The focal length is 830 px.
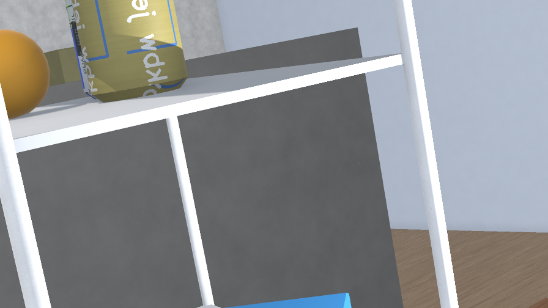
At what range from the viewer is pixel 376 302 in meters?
1.372

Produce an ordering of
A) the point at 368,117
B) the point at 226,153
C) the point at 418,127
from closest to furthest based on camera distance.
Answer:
1. the point at 418,127
2. the point at 226,153
3. the point at 368,117

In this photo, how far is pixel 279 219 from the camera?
4.092ft

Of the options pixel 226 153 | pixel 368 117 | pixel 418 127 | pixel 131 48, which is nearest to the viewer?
pixel 418 127

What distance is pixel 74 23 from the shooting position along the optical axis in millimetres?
568

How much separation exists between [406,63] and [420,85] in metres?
0.014

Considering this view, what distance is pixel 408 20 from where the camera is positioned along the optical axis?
442 millimetres

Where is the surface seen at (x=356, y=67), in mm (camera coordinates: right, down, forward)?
(42, -45, 428)

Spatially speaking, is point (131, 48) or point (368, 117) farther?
point (368, 117)

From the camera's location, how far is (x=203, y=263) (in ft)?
2.348

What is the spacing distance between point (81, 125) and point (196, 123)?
2.662 ft

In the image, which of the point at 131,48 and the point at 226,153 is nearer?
the point at 131,48

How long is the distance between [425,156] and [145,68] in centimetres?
17.0

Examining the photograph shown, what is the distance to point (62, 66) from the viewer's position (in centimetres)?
198.2

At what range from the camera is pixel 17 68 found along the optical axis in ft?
1.612

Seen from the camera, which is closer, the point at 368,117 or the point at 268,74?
the point at 268,74

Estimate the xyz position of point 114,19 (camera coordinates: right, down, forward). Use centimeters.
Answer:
(-9.3, -7.8, 48.2)

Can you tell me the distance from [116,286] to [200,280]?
1.308 feet

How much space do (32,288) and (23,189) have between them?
4.0 centimetres

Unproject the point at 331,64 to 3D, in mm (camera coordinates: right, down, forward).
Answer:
(33, -51, 469)

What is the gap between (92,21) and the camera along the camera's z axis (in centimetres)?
48.7

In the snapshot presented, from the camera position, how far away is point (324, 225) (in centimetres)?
130.2

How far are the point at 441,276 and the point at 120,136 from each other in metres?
0.696
